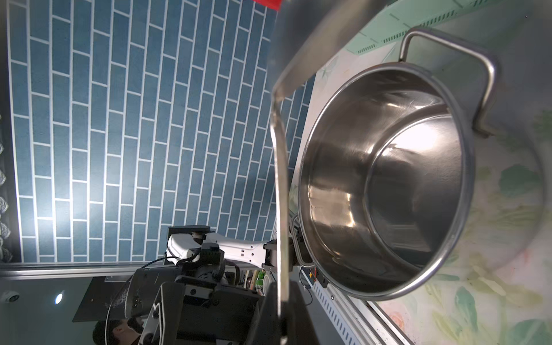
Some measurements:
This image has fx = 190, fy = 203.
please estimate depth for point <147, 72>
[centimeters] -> Around 59.8 cm.
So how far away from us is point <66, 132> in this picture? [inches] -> 22.4 in, roughly.
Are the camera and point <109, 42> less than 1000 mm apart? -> yep
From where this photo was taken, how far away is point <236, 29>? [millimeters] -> Around 647 mm.
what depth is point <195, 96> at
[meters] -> The camera is 0.657 m from point <195, 96>.
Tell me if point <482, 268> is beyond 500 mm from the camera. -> nope
